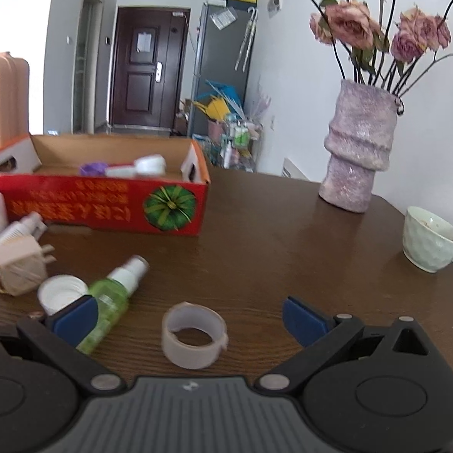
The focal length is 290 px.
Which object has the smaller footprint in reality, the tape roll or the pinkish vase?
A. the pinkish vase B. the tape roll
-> B
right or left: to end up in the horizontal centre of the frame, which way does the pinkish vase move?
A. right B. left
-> B
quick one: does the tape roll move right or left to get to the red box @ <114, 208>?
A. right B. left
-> B
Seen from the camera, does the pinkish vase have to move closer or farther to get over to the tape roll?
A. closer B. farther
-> A
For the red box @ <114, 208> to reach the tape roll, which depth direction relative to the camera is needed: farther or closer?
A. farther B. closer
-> B
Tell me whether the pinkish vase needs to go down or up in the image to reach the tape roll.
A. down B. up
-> A
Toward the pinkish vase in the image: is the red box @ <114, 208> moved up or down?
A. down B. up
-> B
